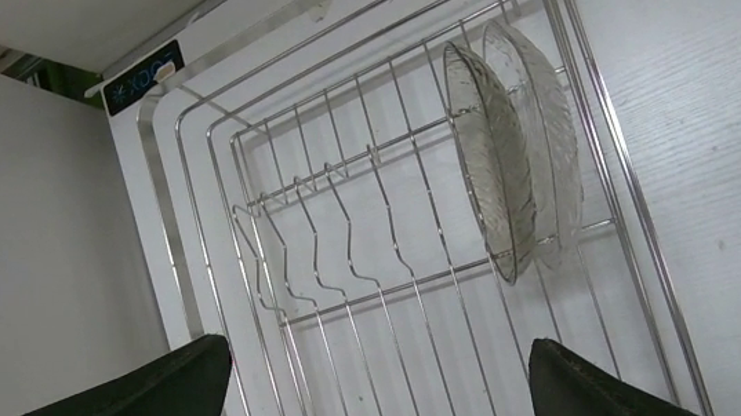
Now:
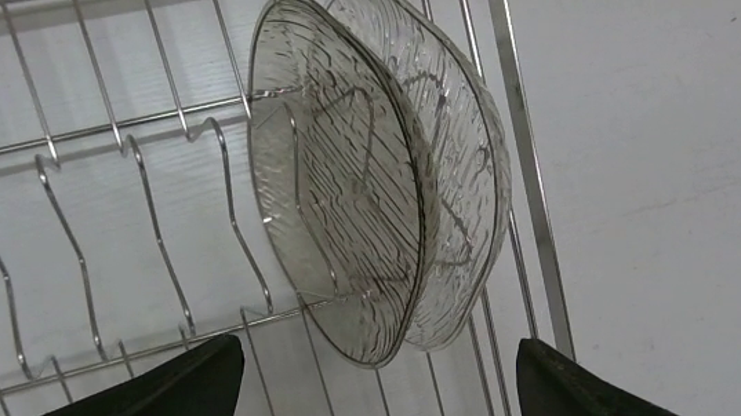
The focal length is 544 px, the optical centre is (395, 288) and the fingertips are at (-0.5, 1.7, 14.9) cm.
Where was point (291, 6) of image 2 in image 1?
[450, 50]
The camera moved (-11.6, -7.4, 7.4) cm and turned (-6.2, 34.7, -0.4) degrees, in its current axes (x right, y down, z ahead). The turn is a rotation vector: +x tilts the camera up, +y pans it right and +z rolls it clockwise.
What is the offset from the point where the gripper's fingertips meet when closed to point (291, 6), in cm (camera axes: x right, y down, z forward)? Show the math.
Same point in image 1: (450, 50)
Lens distortion: small
With the camera's turn undone = (450, 50) rotated by (6.2, -34.7, 0.4) degrees = (89, -66)
Parallax in x = 89 - 291 = -202 px
Pixels from centre = 89 - 395 = -306 px
Depth = (focal length * move right - pixels from centre * move ahead) / parallax = (544 * (-11.6) - (-306) * 7.4) / (-202) = (-6310.4 - (-2264.4)) / (-202) = -4046 / (-202) = 20.0 cm
Right of the camera = (x - centre x) * depth / focal length = (291 - 395) * 20.0 / 544 = -3.8 cm
Down from the camera = (y - centre y) * depth / focal length = (6 - 288) * 20.0 / 544 = -10.4 cm
From the fingertips = (right, down, depth) - fingertips = (-3.8, -10.4, 20.0) - (-0.5, 1.7, 14.9) = (-3.3, -12.1, 5.1) cm
Between the fingers? no
